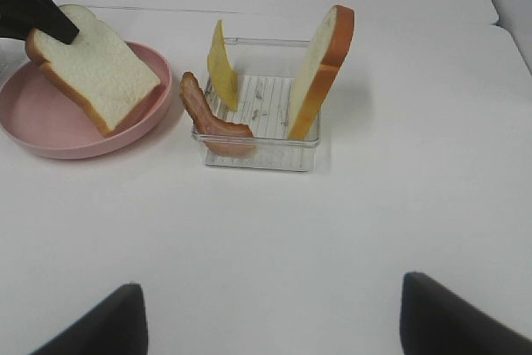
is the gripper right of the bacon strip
Yes.
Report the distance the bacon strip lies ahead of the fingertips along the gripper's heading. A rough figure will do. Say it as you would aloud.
Fourteen inches.
